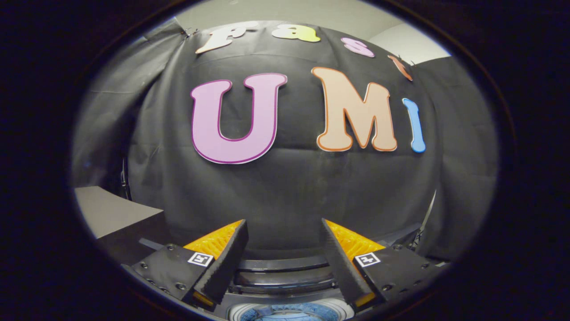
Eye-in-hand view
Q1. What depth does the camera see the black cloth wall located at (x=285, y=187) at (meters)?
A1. about 0.378 m

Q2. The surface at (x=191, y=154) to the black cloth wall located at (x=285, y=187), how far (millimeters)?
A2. about 297 mm

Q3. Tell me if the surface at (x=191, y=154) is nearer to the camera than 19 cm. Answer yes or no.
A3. no

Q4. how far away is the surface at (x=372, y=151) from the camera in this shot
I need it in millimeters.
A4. about 388 mm

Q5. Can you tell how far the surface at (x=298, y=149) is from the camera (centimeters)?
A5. about 36.5 cm

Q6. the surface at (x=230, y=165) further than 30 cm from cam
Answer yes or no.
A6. yes

